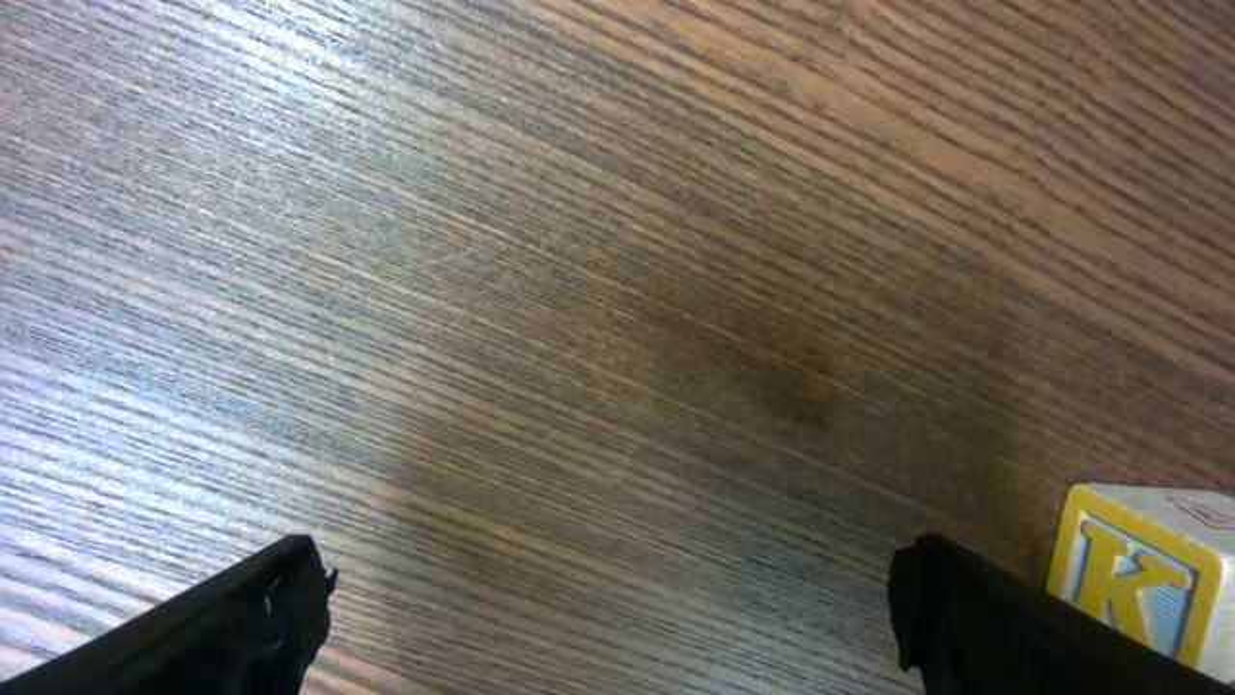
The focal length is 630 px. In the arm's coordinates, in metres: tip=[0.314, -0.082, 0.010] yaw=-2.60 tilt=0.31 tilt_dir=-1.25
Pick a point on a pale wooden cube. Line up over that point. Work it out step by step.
Pale wooden cube: at (1143, 560)
Spot straight below the gripper: (605, 510)
Gap right in the image ≈ 0.090 m
Gap up in the image ≈ -0.003 m
Image right, in the arm's axes = (cos(yaw), sin(yaw)) = (cos(-2.60), sin(-2.60)) = (-0.857, -0.516)
Image up, in the arm's axes = (-sin(yaw), cos(yaw)) = (0.516, -0.857)
Move = gap right × image right + gap up × image up = 0.090 × (-0.857, -0.516) + (-0.003) × (0.516, -0.857) = (-0.079, -0.044) m
New position = tip + move = (0.314, -0.082) + (-0.079, -0.044) = (0.235, -0.126) m
Length of the move = √((-0.079)² + (-0.044)²) = 0.090 m
Lined up before the move (within 0.02 m)? 0.090 ≥ 0.02, so no
